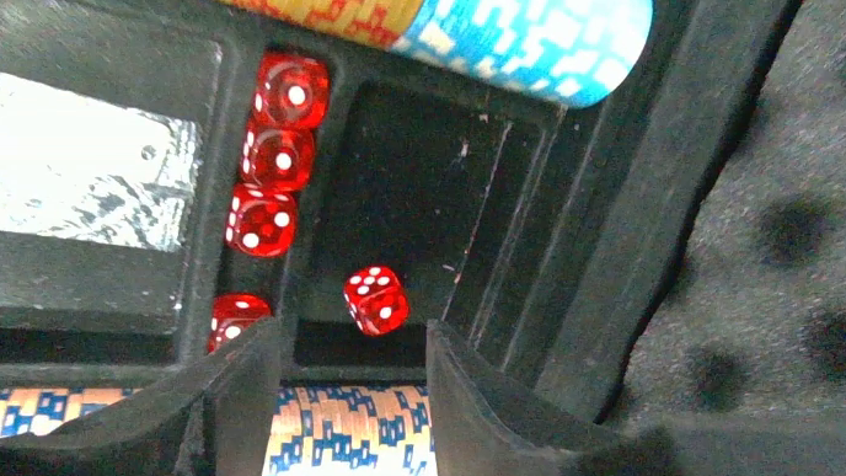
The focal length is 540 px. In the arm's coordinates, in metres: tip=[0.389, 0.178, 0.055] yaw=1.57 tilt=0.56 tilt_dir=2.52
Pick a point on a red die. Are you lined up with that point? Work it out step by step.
Red die: at (374, 293)
Spot straight below the gripper: (315, 271)
Error right in the image ≈ 0.017 m
Error up in the image ≈ -0.007 m
Image right, in the arm's axes = (cos(yaw), sin(yaw)) = (cos(1.57), sin(1.57)) = (0.001, 1.000)
Image up, in the arm's axes = (-sin(yaw), cos(yaw)) = (-1.000, 0.001)
Move = error right × image right + error up × image up = 0.017 × (0.001, 1.000) + (-0.007) × (-1.000, 0.001) = (0.007, 0.017) m
Goal = tip + move = (0.389, 0.178) + (0.007, 0.017) = (0.396, 0.195) m
Length of the move = √(0.007² + 0.017²) = 0.018 m
Lined up (within 0.02 m)? 0.018 < 0.02, so yes
